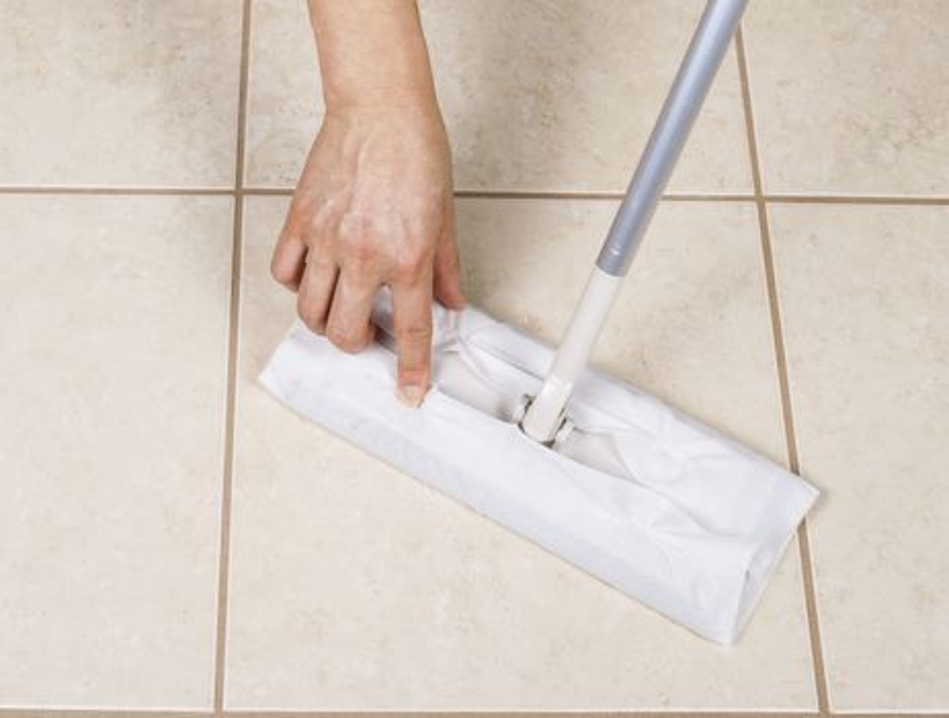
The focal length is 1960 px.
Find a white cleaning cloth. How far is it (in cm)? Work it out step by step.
Position in the image: (572, 507)
Endpoints: (281, 343), (777, 556)
Span in the image = √((777 - 281)² + (556 - 343)²) = 540 px
Actual span ≈ 25.0 cm
Distance = focal length × actual span / span in the image = 1960 × 25.0 / 540 = 90.7 cm
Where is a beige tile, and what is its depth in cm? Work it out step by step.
Position in the image: (460, 573)
Endpoints: (226, 700), (767, 314)
Span in the image = √((767 - 226)² + (700 - 314)²) = 665 px
Actual span ≈ 31.1 cm
Distance = focal length × actual span / span in the image = 1960 × 31.1 / 665 = 91.7 cm
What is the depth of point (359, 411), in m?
0.916
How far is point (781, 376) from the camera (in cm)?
96.8
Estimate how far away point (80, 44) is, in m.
1.043
